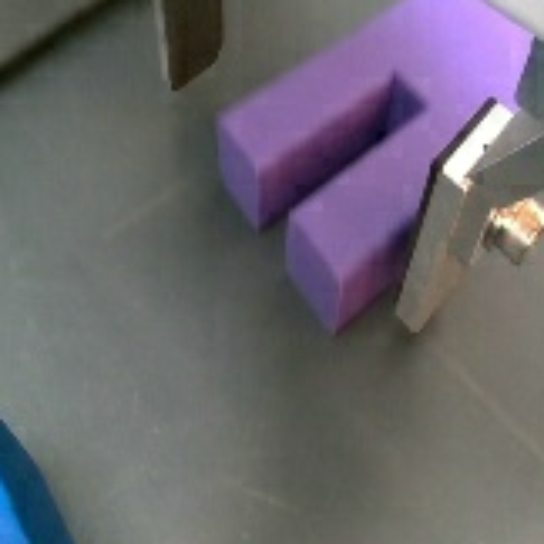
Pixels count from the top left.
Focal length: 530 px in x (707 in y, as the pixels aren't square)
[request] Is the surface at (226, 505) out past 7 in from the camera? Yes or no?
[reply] no
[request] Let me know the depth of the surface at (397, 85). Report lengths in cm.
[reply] about 15.6 cm
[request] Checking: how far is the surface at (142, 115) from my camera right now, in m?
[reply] about 0.174 m
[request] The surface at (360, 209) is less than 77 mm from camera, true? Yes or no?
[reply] no
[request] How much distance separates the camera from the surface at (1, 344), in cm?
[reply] about 13.6 cm
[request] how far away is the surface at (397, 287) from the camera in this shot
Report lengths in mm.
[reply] about 146 mm
